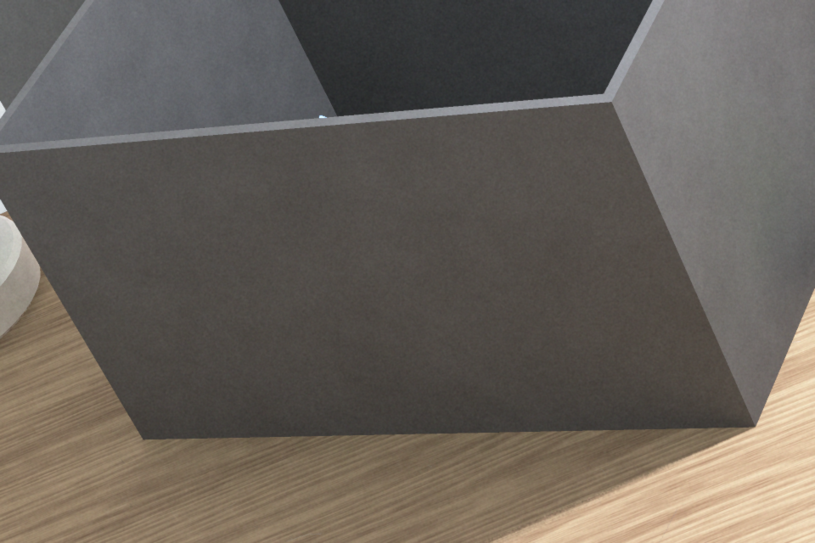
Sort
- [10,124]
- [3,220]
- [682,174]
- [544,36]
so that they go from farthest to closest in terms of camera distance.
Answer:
[3,220], [544,36], [10,124], [682,174]

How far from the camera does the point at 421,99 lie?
1983mm

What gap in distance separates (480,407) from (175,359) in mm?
189

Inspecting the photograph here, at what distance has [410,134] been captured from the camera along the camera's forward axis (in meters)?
1.578

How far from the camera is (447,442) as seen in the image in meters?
1.723

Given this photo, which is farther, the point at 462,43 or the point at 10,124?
the point at 462,43

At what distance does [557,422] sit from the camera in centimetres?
168.8

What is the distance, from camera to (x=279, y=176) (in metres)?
1.637

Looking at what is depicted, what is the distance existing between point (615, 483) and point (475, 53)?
1.290 ft

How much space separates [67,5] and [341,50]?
1304mm

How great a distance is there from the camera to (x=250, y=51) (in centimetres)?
194.1

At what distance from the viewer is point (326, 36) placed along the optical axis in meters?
1.977

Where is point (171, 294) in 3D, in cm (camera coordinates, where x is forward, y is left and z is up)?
(173.8, 13.2, -1.3)

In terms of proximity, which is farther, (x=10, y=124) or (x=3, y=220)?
(x=3, y=220)

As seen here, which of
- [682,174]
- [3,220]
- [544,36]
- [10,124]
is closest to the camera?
[682,174]

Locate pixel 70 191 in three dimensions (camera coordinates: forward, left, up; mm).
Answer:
(1710, 185, 44)

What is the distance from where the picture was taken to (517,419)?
5.572ft

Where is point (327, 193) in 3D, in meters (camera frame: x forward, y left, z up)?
(1.632, 0.042, 0.041)

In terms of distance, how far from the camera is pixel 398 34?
1951 millimetres

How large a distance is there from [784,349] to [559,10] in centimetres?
31.8

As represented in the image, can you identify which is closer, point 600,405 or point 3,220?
point 600,405

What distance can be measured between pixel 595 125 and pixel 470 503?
25.3 centimetres

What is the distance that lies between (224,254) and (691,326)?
268 millimetres
